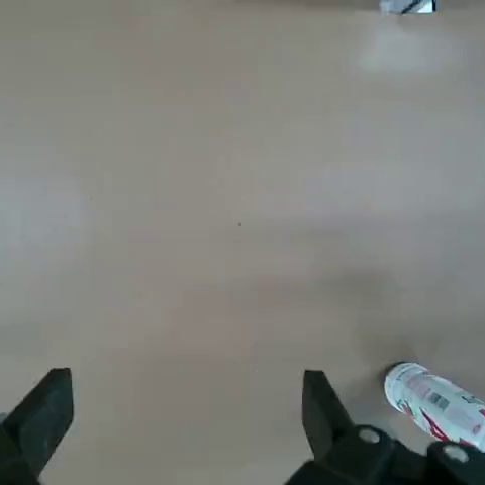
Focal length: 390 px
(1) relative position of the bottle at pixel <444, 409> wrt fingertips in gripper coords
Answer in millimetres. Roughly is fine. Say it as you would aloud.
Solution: Two hundred sixty-four millimetres to the right, one hundred sixty-four millimetres down, two hundred sixty-four millimetres forward
